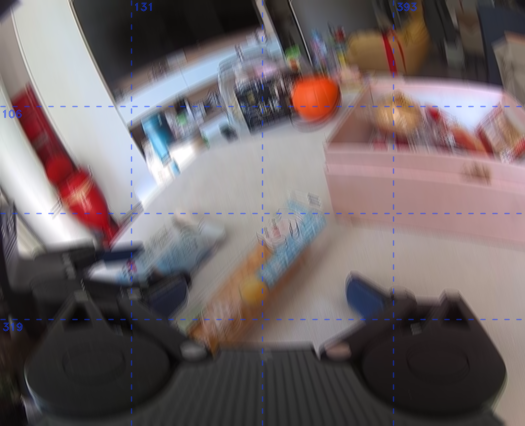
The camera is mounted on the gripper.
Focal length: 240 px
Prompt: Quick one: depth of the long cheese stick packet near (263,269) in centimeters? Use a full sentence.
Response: The long cheese stick packet near (263,269) has a depth from the camera of 14.8 cm.

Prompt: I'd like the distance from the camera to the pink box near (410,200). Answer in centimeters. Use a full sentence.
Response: From the look of it, the pink box near (410,200) is 14.5 cm from the camera.

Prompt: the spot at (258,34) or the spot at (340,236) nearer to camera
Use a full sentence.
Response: In the depth comparison of the spot at (258,34) and the spot at (340,236), the closer one is the spot at (340,236).

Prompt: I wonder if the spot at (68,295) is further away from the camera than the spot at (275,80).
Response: No

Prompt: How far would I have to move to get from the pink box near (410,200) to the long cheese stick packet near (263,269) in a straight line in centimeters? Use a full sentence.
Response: The vector from the pink box near (410,200) to the long cheese stick packet near (263,269) has a length of 10.9 cm.

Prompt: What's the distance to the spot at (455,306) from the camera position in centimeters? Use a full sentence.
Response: The image puts the spot at (455,306) at a depth of 6.6 cm.

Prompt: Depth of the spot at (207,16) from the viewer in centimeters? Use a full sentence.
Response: Relative to the camera, the spot at (207,16) sits at a depth of 154.2 cm.

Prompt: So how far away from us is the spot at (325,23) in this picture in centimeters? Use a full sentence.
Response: Seen from the camera, the spot at (325,23) lies at a depth of 264.0 cm.

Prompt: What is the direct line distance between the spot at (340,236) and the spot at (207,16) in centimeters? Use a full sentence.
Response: As the crow flies, the spot at (340,236) to the spot at (207,16) is 231.8 cm.

